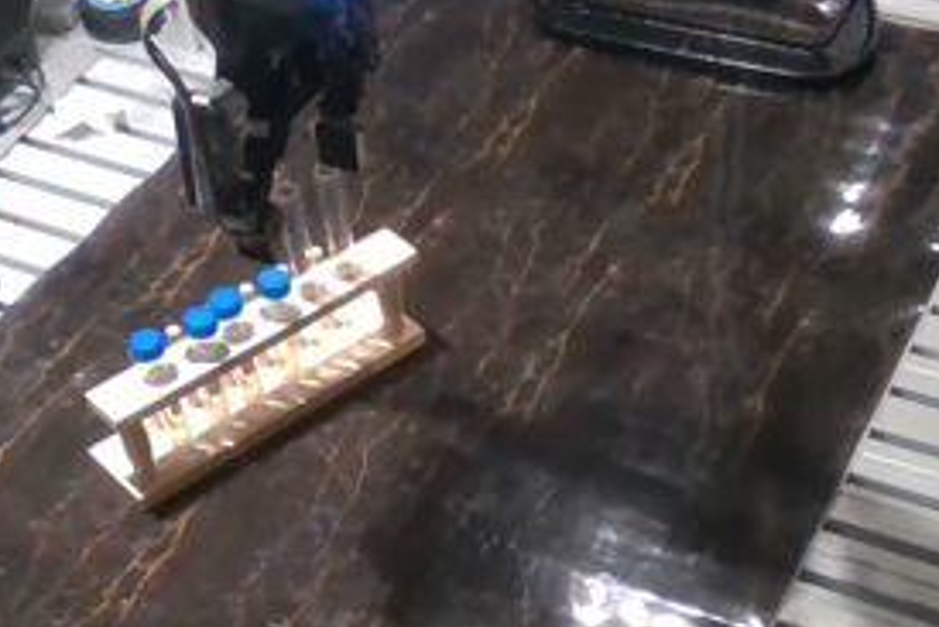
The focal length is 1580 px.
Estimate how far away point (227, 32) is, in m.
0.723
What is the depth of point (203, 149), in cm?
73.7
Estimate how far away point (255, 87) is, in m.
0.744
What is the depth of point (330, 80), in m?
0.797
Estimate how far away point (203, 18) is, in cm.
72.6
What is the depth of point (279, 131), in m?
0.764
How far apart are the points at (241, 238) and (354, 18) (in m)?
0.129
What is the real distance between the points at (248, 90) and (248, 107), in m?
0.011
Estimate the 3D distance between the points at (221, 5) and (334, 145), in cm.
14.9
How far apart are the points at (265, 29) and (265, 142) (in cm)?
5.9
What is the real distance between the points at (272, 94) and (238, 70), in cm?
2.5
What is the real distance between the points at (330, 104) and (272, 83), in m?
0.084
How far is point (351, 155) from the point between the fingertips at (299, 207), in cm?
4.4
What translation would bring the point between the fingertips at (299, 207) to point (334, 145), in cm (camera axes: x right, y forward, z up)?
1.6, 1.8, 3.7
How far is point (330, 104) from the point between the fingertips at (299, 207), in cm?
5.7
